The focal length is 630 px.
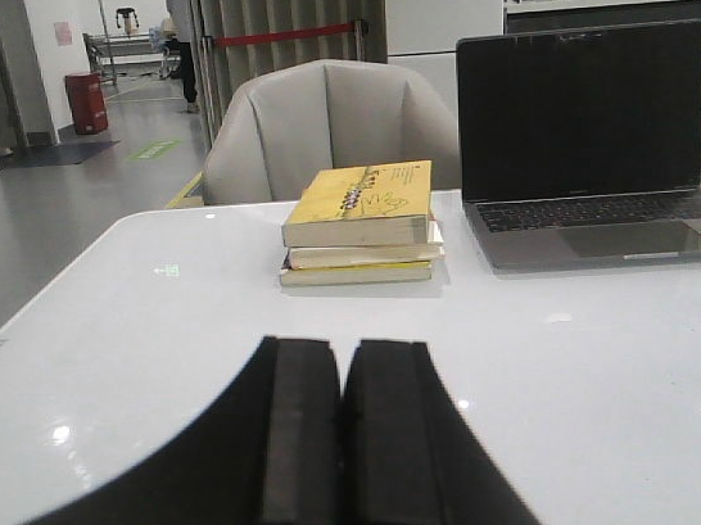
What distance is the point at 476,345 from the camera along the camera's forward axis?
506 millimetres

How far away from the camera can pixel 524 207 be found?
30.67 inches

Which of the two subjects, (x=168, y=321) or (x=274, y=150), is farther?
(x=274, y=150)

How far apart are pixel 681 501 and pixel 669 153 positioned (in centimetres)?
57.0

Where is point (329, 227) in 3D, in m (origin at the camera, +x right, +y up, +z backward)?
(-0.021, 0.034, -0.622)

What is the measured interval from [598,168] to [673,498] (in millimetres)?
537

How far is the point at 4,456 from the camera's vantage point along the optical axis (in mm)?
423

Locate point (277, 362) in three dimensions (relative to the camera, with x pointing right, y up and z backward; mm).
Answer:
(-12, -17, -106)

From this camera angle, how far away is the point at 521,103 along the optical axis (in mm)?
787

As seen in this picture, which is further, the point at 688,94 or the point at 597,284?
the point at 688,94

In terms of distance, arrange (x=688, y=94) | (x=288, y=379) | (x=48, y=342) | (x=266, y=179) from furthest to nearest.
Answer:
1. (x=266, y=179)
2. (x=688, y=94)
3. (x=48, y=342)
4. (x=288, y=379)

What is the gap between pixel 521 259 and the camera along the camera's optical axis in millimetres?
632

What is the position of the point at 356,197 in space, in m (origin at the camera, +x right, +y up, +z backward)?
(0.006, 0.072, -0.689)

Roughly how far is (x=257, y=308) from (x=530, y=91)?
0.445 meters

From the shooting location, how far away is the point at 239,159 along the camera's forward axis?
1.093 m

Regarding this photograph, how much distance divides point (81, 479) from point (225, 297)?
25.7 cm

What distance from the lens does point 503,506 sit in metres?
0.077

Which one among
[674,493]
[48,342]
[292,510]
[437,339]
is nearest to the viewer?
[292,510]

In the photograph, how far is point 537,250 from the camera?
653mm

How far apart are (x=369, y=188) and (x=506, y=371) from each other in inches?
12.21

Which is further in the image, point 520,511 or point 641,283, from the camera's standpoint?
point 641,283

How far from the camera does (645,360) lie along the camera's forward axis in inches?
18.55

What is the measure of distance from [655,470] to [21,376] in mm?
466
